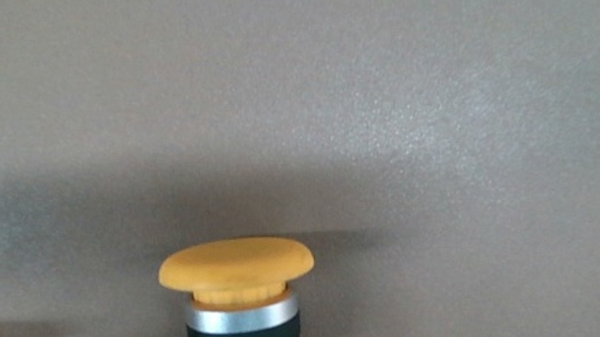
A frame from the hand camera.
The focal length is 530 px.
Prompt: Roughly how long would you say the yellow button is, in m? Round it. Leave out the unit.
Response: 0.04

